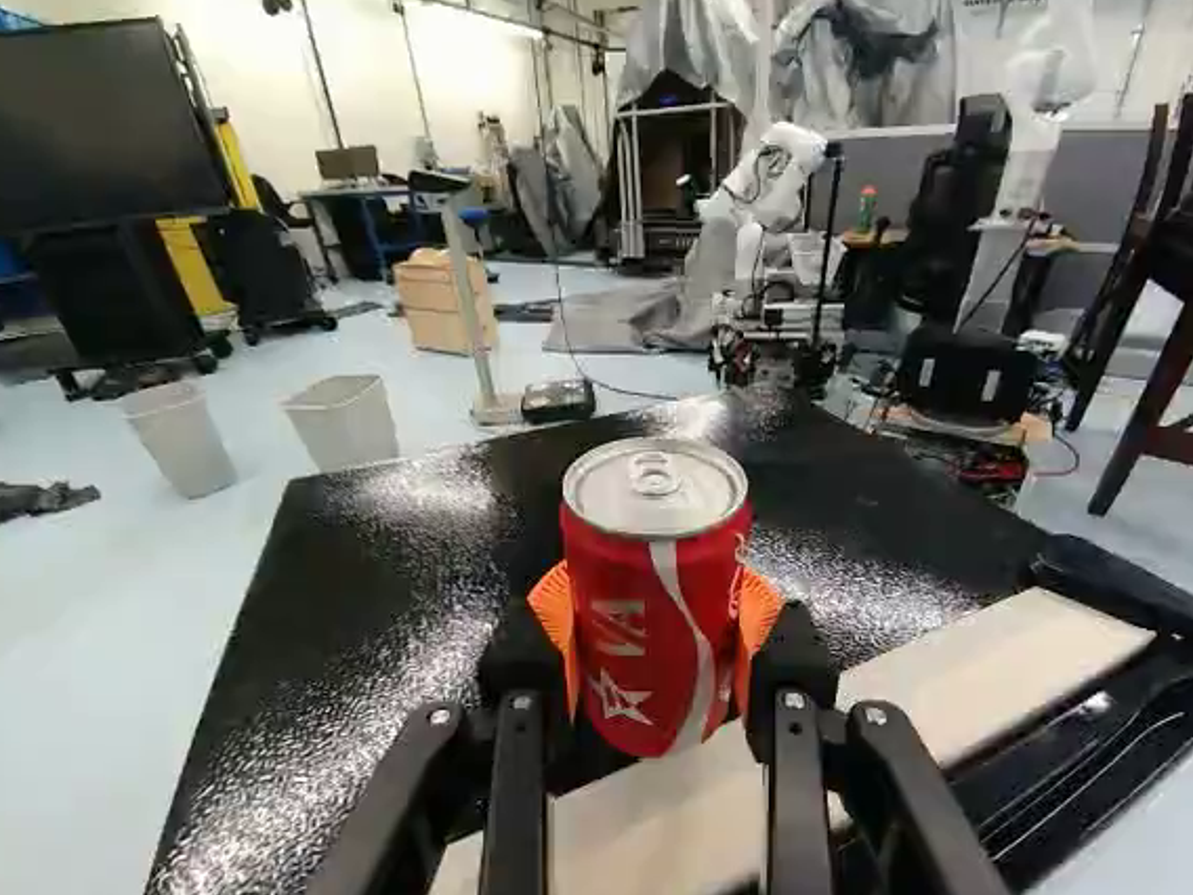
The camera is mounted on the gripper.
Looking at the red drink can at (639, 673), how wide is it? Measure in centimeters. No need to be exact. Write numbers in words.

five centimetres

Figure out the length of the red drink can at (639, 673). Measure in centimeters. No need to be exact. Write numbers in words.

eleven centimetres

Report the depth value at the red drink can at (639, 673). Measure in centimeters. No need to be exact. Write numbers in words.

sixteen centimetres

